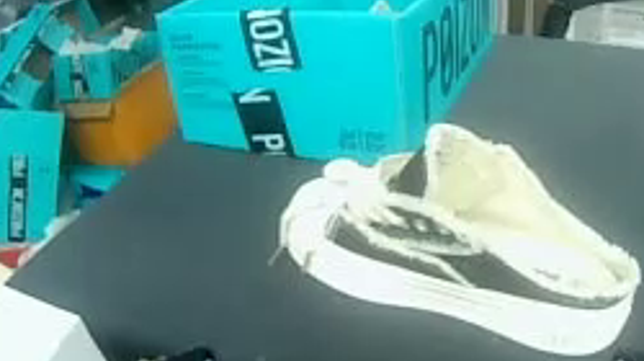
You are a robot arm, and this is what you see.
To crop this photo so the teal shoebox at (x=19, y=143) stays in but the shoe at (x=449, y=228) is cut off, which side should I trim from, left or right?
(A) left
(B) right
Answer: B
After releasing the teal shoebox at (x=19, y=143), which way in the camera image should the wrist move to get to the shoe at (x=449, y=228), right or left?
(A) right
(B) left
Answer: A
If the two were slid sideways, each keeping its distance from the camera, until they overlapped in the picture, which of the teal shoebox at (x=19, y=143) or the shoe at (x=449, y=228) would be on top?
(A) the teal shoebox
(B) the shoe
Answer: B
Which of the teal shoebox at (x=19, y=143) or the shoe at (x=449, y=228) survives longer if the picture is cropped upward from its bottom?
(A) the teal shoebox
(B) the shoe
Answer: A
